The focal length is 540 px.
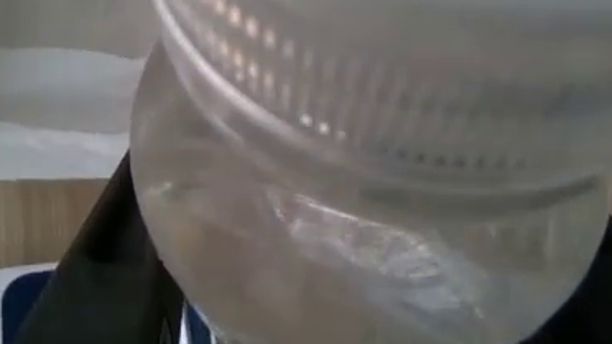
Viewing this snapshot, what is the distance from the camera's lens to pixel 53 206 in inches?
11.26

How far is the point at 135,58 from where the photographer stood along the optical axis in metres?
0.330

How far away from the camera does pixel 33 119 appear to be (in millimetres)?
257

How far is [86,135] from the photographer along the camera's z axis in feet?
0.803

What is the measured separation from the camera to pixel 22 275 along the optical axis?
0.213 metres

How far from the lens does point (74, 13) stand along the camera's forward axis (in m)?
0.312

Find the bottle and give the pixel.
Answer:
(379, 160)

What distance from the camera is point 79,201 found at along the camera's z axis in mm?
297

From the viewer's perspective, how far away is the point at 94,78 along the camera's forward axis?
11.82 inches
